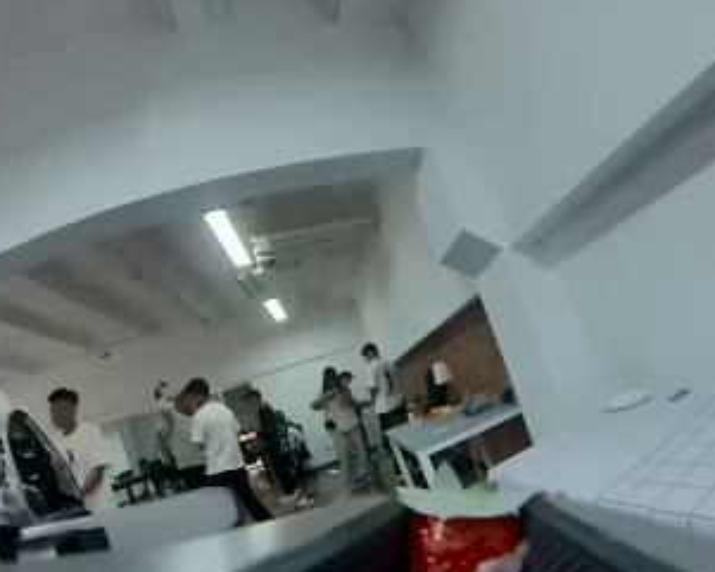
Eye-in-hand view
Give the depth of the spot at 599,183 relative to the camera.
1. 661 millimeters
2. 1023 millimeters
2
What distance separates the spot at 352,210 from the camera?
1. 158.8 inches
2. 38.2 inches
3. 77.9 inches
1
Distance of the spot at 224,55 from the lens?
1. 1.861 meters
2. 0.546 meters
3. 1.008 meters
1
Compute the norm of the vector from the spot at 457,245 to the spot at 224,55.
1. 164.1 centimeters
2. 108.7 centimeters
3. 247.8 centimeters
1
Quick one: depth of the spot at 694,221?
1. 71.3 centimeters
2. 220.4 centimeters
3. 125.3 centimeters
1
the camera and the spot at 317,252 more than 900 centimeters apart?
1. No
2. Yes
1
